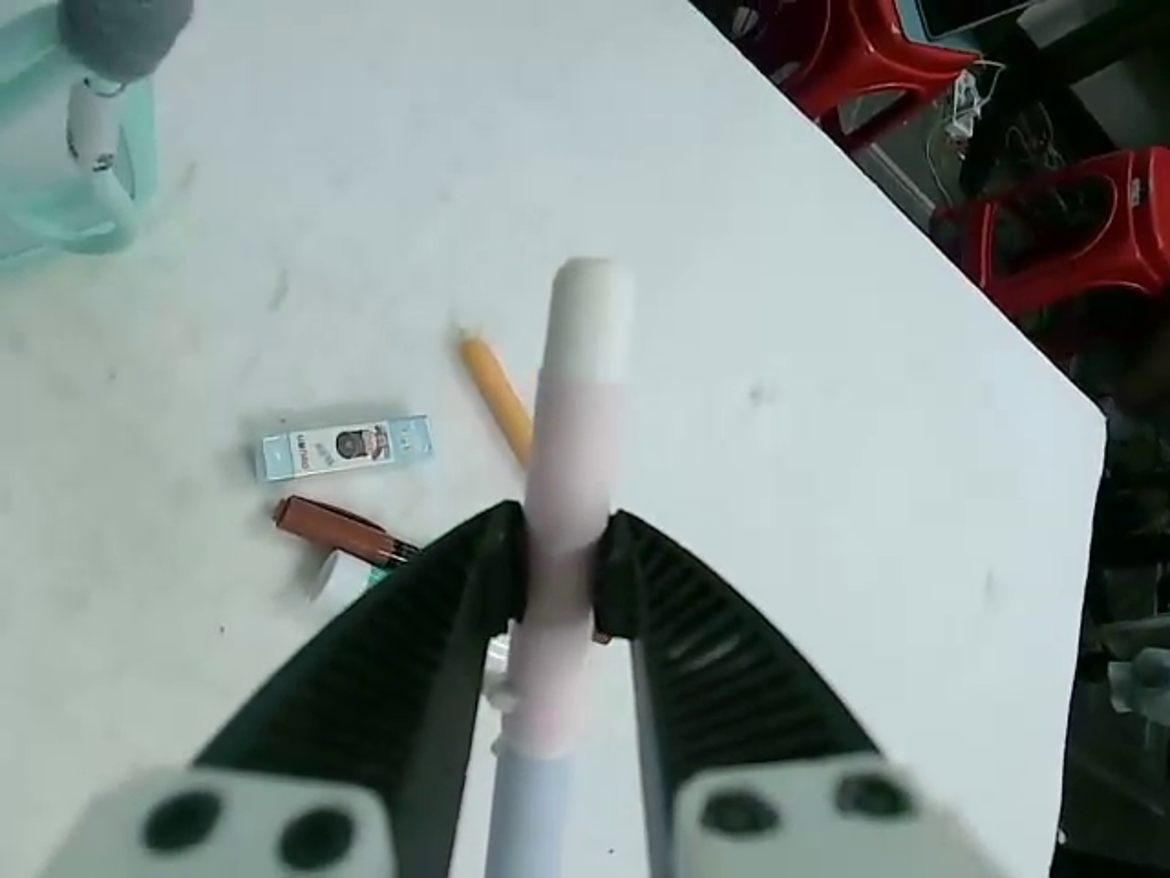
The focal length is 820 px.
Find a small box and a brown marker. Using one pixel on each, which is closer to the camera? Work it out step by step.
Small box: at (395, 439), depth ≈ 31.6 cm
Brown marker: at (326, 525), depth ≈ 28.5 cm
Compare the depths: 28.5 < 31.6
Closer to the camera: brown marker
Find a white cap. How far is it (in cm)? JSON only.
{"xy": [348, 577], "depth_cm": 28.8}
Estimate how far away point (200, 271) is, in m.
0.291
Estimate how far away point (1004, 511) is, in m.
0.513
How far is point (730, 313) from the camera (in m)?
0.424
